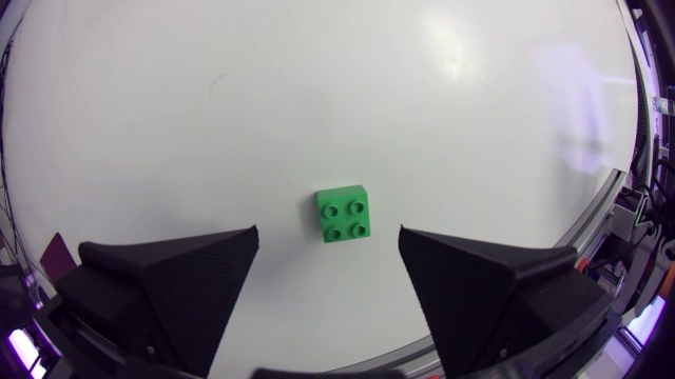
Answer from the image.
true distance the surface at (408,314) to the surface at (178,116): 267 mm
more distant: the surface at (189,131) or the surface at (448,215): the surface at (448,215)
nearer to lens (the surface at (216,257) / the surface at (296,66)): the surface at (216,257)
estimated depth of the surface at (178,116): 148 mm
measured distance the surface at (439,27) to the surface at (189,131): 201 mm
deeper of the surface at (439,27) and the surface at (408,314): the surface at (408,314)
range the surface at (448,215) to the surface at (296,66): 161 mm
